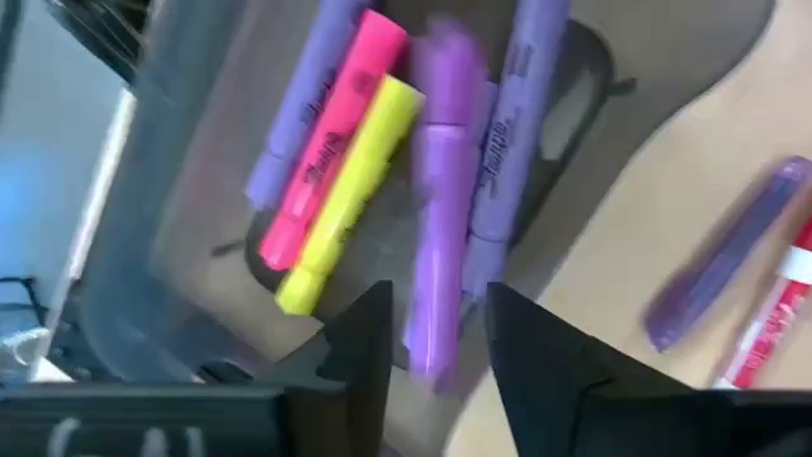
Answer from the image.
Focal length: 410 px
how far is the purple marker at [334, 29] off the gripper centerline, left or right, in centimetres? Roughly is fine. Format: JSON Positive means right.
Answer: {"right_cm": -4}
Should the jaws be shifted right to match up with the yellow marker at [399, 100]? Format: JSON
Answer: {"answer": false}
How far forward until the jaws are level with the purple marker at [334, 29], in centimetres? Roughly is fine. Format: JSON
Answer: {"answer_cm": 9}
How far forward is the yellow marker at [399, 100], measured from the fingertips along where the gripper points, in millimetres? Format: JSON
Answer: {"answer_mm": 77}
